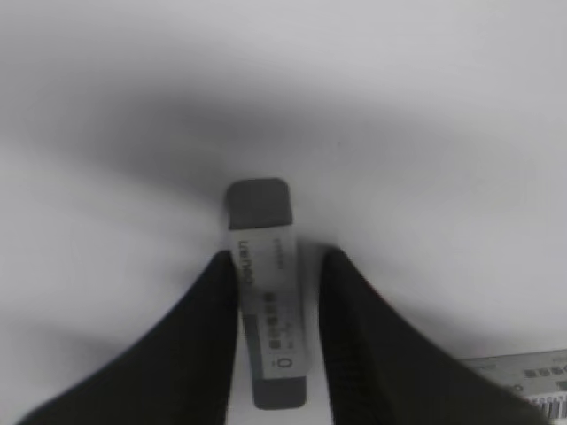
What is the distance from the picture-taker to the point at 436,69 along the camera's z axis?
10.0 centimetres

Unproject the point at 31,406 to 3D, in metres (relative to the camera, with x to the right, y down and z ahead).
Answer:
(-0.080, 0.066, 0.138)

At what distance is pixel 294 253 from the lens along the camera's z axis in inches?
4.22

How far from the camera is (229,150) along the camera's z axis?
108 millimetres

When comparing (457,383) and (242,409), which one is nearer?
(457,383)

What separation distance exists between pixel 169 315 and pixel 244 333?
0.043 meters

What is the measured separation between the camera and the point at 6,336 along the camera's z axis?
0.423 feet

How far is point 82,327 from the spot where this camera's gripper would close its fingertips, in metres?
0.059

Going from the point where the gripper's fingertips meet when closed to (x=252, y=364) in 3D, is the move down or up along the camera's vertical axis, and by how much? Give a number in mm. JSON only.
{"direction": "down", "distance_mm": 20}

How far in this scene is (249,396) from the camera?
0.133 metres

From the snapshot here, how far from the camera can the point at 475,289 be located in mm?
118

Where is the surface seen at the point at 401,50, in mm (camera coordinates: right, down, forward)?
(26, -33, 99)

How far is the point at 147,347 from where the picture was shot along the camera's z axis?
75 mm

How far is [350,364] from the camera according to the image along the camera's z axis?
8.4 centimetres

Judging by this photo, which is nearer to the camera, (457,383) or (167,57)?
(457,383)

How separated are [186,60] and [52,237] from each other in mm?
60

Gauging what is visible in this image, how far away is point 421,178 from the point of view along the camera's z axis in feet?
0.356

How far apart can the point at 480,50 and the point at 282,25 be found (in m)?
0.045

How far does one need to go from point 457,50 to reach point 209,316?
0.079 m

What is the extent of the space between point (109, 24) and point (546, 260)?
12.3cm

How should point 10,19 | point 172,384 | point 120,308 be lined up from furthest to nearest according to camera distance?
1. point 120,308
2. point 10,19
3. point 172,384

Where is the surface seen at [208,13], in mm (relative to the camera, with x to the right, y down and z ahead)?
(-17, -41, 98)

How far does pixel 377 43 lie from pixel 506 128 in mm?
37

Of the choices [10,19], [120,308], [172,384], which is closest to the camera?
[172,384]

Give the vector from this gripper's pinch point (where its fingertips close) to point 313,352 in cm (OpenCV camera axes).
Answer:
(0.9, 2.0, 0.6)

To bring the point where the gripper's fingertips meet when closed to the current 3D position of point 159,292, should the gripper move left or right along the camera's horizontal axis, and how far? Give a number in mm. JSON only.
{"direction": "left", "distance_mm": 34}

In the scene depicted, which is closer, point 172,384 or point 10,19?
point 172,384
